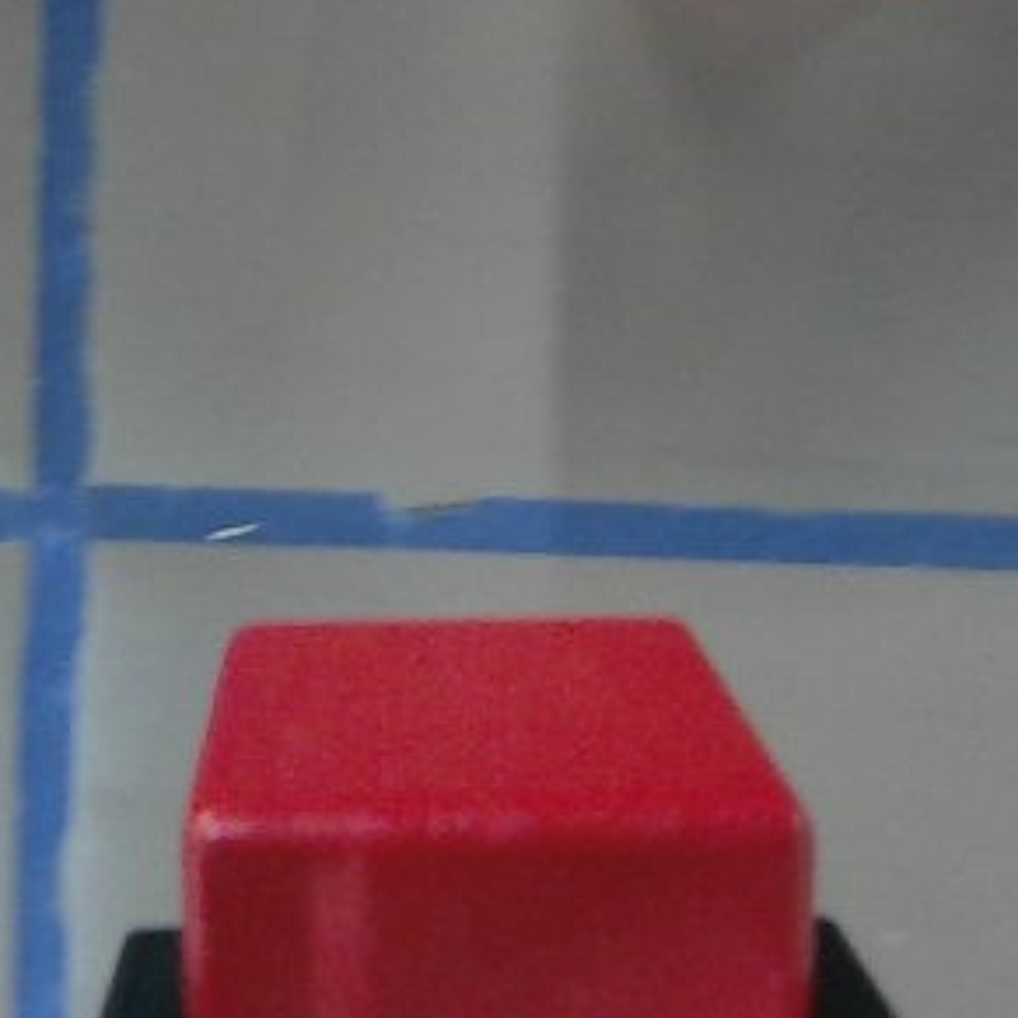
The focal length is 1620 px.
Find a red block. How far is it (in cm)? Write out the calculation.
Pixel: (502, 914)
Edge pixels: (187, 941), (809, 941)
Size in the image = 809 - 187 = 622 px
Physical size ≈ 4.9 cm
Depth = focal length · physical size / size in the image = 1620 · 4.9 / 622 = 12.8 cm
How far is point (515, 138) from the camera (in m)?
0.261
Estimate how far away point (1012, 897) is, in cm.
29.3
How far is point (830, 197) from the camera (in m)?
0.264
